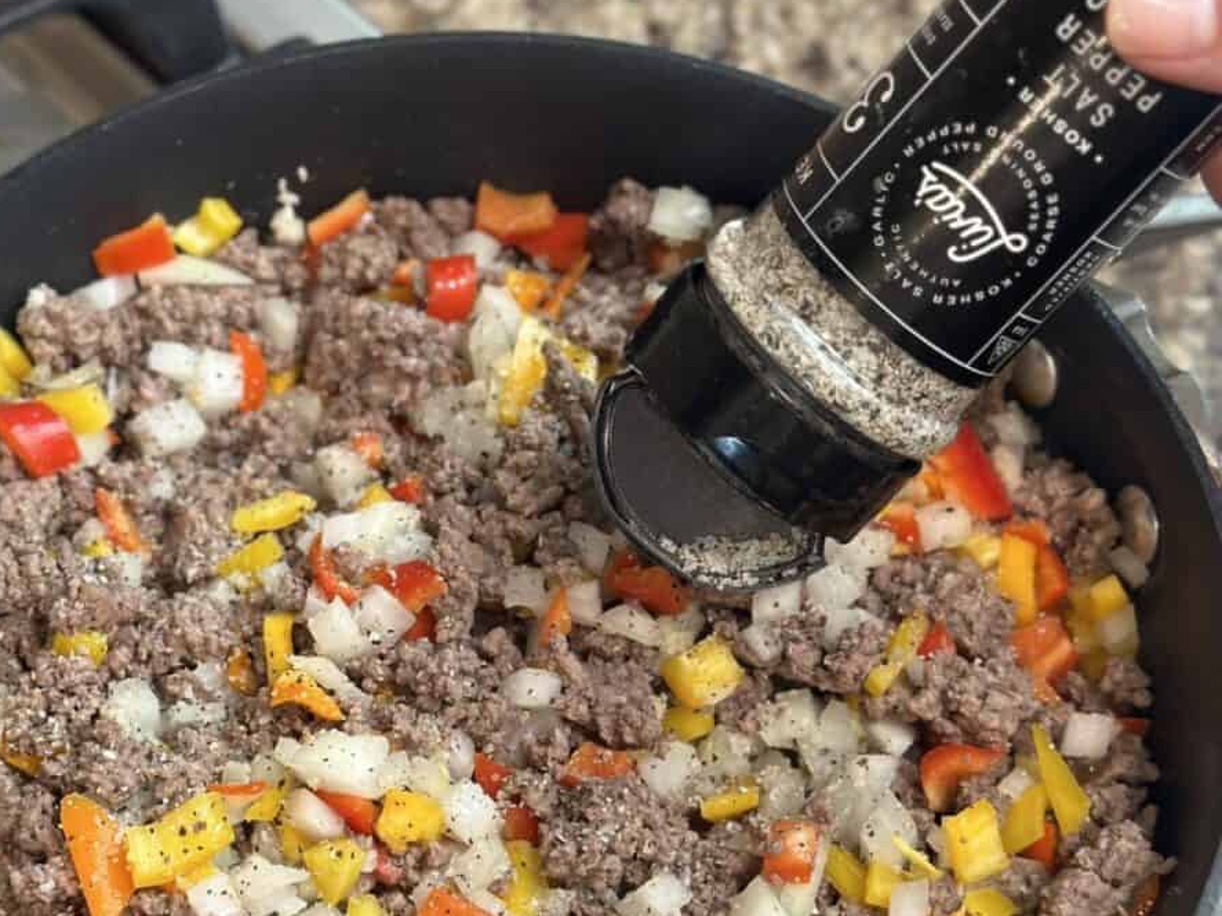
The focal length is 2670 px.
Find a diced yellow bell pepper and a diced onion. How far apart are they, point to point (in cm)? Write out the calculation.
Diced yellow bell pepper: pixel (1059, 785), depth ≈ 52.8 cm
Diced onion: pixel (193, 273), depth ≈ 58.6 cm
Offset across the image ≈ 20.9 cm
Depth offset = 58.6 − 52.8 = 5.8 cm
Straight-line distance = √(offset across the image² + depth offset²) = √(20.9² + 5.8²) = 21.7 cm
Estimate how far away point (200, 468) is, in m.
0.56
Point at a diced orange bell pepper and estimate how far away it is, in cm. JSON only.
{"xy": [97, 860], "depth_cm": 50.0}
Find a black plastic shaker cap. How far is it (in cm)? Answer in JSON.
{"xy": [727, 450], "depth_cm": 48.6}
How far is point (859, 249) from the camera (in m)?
0.46
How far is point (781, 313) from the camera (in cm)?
47.8
